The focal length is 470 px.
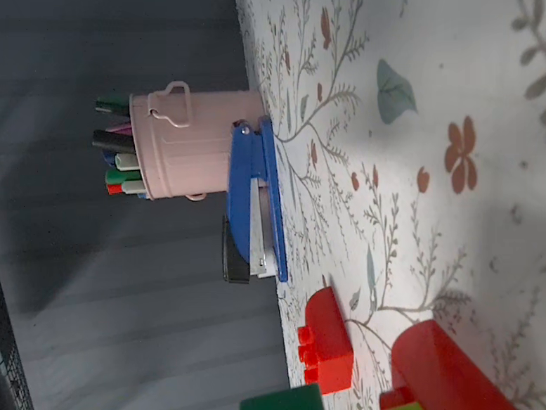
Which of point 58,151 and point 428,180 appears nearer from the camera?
point 428,180

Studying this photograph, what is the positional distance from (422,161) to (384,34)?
0.135ft

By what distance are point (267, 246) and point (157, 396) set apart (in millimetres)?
296

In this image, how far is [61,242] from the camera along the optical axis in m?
0.623

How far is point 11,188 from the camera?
0.615 metres

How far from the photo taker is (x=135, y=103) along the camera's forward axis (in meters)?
0.474

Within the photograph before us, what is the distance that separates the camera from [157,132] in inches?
18.30

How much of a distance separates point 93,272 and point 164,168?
22.0 cm

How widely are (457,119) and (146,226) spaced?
0.558 m

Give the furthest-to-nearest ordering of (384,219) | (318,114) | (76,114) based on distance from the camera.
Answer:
(76,114), (318,114), (384,219)

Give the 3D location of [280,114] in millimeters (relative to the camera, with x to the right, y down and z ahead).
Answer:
(10, -63, 386)

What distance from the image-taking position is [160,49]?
0.614m

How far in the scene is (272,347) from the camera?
654mm

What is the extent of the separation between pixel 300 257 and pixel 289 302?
13.9 cm

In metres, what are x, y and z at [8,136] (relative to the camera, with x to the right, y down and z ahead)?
(-0.271, -0.062, 0.611)

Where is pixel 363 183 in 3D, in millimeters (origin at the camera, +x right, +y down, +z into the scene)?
(37, -8, 187)

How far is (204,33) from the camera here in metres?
0.615

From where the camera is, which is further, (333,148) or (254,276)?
(254,276)

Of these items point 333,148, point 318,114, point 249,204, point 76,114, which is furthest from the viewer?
point 76,114

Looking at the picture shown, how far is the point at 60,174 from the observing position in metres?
0.617

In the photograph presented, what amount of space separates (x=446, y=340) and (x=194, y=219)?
53.1 cm

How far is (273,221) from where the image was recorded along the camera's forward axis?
1.527ft

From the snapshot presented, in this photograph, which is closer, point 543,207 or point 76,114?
point 543,207
